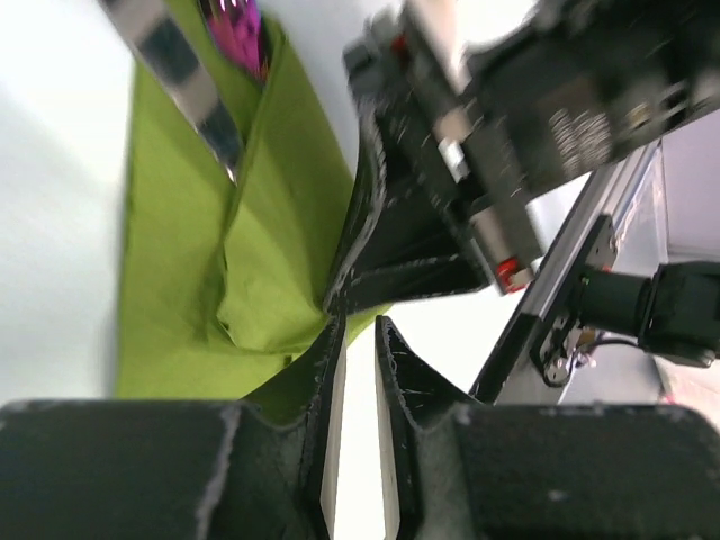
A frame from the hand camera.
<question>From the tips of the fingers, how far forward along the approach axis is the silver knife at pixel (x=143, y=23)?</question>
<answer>8.8 cm forward.</answer>
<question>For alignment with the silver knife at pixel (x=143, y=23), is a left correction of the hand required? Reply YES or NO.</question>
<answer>YES</answer>
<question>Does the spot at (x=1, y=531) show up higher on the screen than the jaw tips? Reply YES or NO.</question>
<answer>NO.</answer>
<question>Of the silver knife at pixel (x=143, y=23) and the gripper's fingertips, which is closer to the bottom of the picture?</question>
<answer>The gripper's fingertips.</answer>
